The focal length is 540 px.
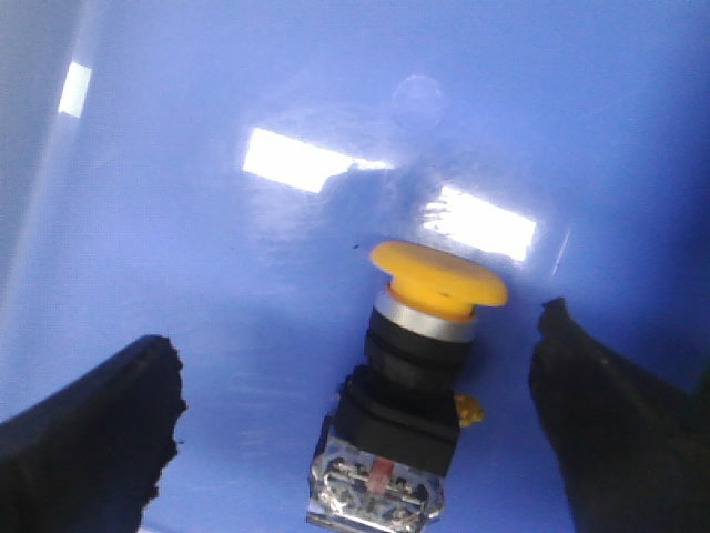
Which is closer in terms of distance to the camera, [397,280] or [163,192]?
[397,280]

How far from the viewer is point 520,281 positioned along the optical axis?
0.550 ft

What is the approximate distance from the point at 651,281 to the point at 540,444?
2.38 inches

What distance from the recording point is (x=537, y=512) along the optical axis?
17.3cm

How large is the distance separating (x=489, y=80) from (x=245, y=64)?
7.4 centimetres

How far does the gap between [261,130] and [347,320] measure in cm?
6.5

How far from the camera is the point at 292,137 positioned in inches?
6.63

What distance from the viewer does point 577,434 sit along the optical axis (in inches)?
3.98

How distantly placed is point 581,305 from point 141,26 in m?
0.160

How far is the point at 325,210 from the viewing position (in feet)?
0.556

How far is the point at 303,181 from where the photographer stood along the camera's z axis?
0.555 feet

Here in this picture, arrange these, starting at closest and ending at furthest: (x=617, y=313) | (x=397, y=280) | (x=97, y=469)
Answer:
(x=97, y=469), (x=397, y=280), (x=617, y=313)

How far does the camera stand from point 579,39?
6.36 inches

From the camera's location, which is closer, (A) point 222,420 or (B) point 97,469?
(B) point 97,469

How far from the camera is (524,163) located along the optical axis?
0.165 metres

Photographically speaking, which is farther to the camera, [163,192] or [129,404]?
[163,192]

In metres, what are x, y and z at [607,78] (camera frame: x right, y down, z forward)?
(0.074, -0.048, 0.162)

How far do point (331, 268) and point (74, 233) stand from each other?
3.24 inches

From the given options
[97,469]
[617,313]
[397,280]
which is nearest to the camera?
[97,469]

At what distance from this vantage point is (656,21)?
0.523 feet

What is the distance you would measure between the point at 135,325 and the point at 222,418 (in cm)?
4.1

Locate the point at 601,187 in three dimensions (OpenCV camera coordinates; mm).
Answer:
(74, -16, 164)

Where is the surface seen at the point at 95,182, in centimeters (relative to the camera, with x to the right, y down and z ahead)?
(-8.2, -1.9, 17.3)
